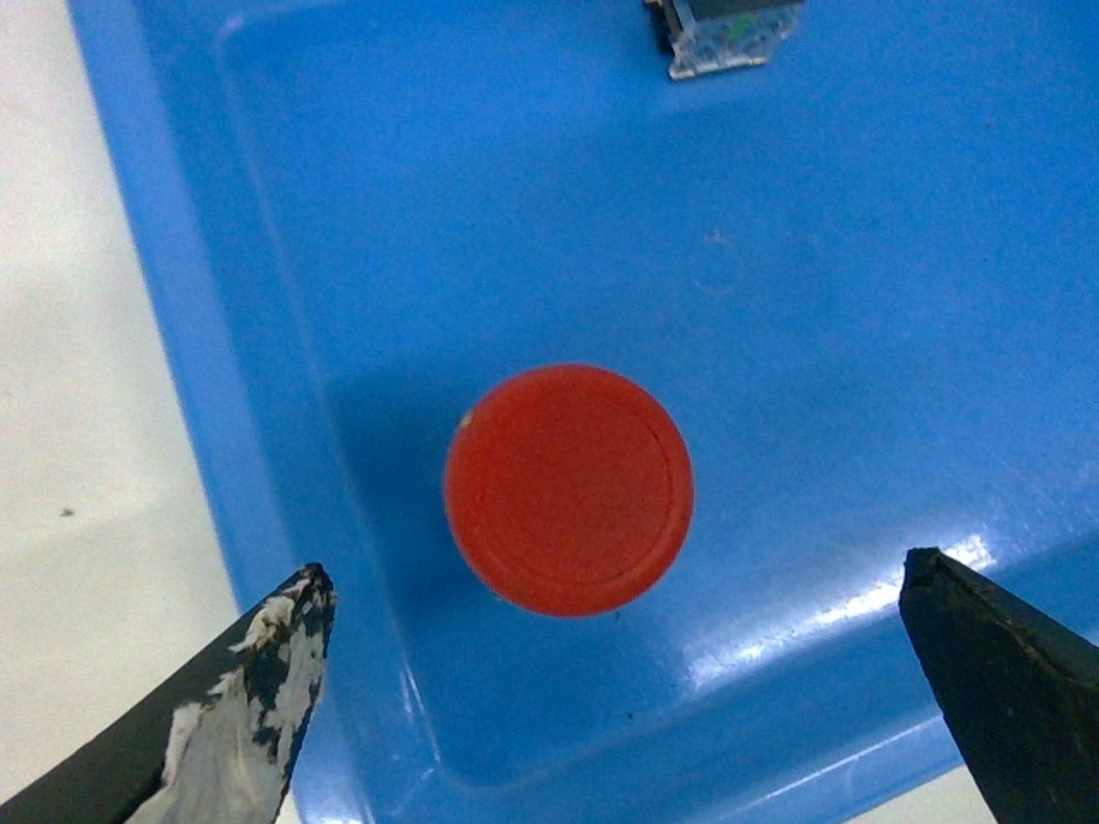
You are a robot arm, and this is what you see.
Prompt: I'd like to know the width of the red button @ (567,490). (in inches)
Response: Probably around 1.5 inches.

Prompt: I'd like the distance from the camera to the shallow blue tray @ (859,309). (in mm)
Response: Depth: 201 millimetres.

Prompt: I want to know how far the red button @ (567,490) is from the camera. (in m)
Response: Maybe 0.106 metres.

